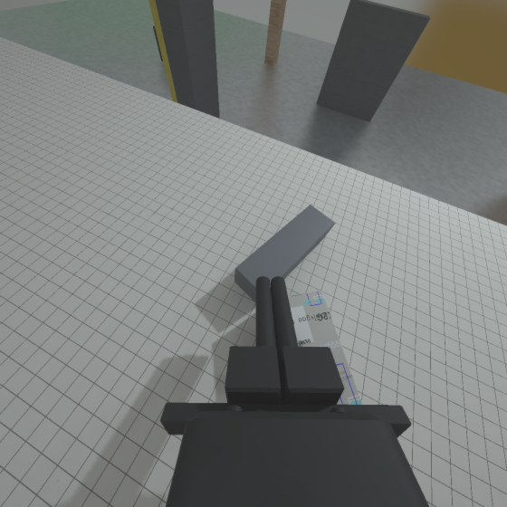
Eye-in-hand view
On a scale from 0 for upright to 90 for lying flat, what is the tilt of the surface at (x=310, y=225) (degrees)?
90
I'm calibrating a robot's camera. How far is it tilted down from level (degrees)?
61
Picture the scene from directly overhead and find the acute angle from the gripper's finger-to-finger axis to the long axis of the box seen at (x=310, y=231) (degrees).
46
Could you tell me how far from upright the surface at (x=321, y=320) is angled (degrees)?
90
